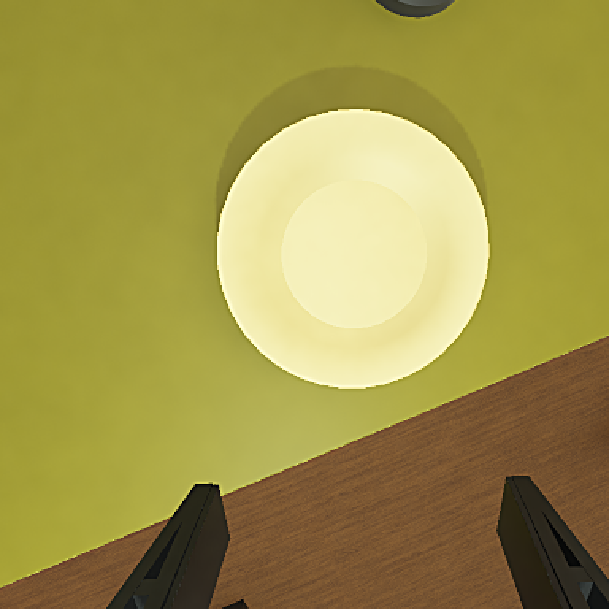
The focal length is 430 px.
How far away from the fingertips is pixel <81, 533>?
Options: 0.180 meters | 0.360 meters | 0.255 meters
0.360 meters
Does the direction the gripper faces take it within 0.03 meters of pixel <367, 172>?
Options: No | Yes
No
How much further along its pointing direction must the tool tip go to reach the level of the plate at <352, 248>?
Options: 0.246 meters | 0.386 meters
0.246 meters
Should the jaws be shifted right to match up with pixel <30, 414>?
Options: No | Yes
No
